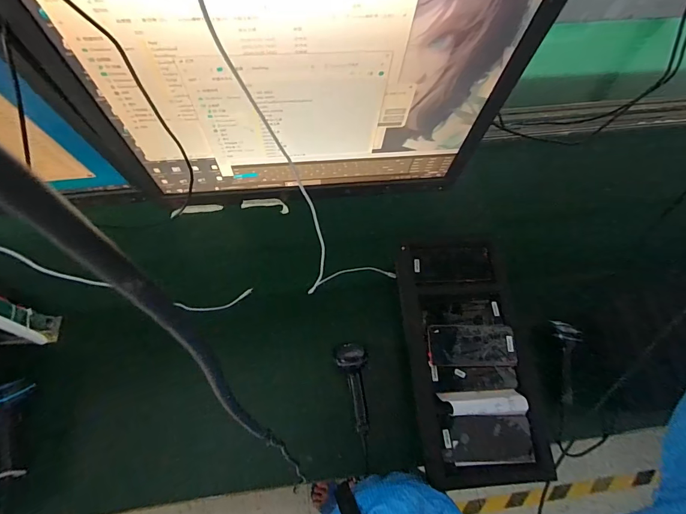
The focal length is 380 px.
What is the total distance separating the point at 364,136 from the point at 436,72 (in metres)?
0.095

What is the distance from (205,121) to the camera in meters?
0.346

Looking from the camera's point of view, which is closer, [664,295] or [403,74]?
[403,74]

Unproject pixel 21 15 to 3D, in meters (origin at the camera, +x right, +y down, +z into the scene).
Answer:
(-0.203, -0.153, 0.240)

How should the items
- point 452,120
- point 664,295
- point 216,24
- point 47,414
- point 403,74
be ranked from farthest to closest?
point 47,414 > point 664,295 > point 452,120 > point 403,74 > point 216,24

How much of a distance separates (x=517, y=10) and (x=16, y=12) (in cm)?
33.5

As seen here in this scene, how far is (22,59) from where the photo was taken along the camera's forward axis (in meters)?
0.264

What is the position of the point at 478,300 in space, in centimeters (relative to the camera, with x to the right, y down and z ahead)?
(27.8, 8.9, 77.9)

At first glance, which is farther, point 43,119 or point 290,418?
point 290,418

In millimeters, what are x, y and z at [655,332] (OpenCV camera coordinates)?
(554, 134, 673)

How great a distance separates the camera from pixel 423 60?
30.9 cm

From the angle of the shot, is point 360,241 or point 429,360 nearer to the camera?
point 429,360

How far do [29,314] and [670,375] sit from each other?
121.1 cm

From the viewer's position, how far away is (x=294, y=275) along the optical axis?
0.914 m

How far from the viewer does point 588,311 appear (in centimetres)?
77.3

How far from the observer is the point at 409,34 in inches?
11.20

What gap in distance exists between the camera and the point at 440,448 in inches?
26.71

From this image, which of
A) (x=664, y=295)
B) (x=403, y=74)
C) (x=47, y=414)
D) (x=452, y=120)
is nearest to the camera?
(x=403, y=74)

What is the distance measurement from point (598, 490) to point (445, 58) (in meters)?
1.378

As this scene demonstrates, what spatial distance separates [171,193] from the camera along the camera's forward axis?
0.446 metres

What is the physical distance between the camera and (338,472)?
2.702ft

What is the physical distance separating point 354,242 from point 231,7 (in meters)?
0.705

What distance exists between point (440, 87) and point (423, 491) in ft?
1.847
